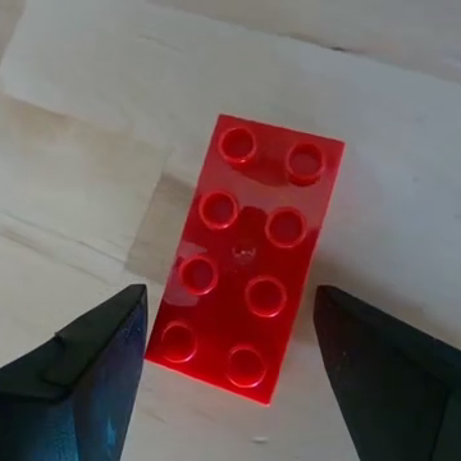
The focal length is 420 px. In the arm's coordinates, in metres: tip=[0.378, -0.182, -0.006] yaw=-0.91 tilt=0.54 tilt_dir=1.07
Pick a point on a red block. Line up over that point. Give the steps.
Red block: pixel (229, 305)
Going straight down, the gripper lands at: (238, 306)
Offset right in the image ≈ 0.001 m
Offset up in the image ≈ 0.001 m
Image right, in the arm's axes = (cos(yaw), sin(yaw)) = (cos(-0.91), sin(-0.91)) = (0.614, -0.790)
Image up, in the arm's axes = (-sin(yaw), cos(yaw)) = (0.790, 0.614)
Move = offset right × image right + offset up × image up = 0.001 × (0.614, -0.790) + 0.001 × (0.790, 0.614) = (0.001, 0.000) m
New position = tip + move = (0.378, -0.182) + (0.001, 0.000) = (0.379, -0.182) m
Length of the move = √(0.001² + 0.000²) = 0.001 m
Lined up before the move (within 0.02 m)? 0.001 < 0.02, so yes
